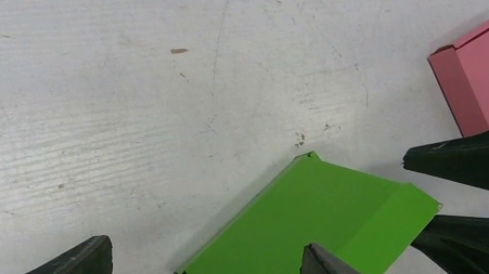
**Question:** Does a forward move of 34 centimetres take the gripper's fingertips past the smooth pink box near (487, 72)? True or false?
**Answer:** true

**Question:** Image-space vertical direction needed to move the smooth pink box near (487, 72) onto the green paper box near (364, 217): up or down?
**Answer:** down

**Question:** In which horizontal direction in the image should the gripper be moved to line up with the smooth pink box near (487, 72)?
**Answer:** right

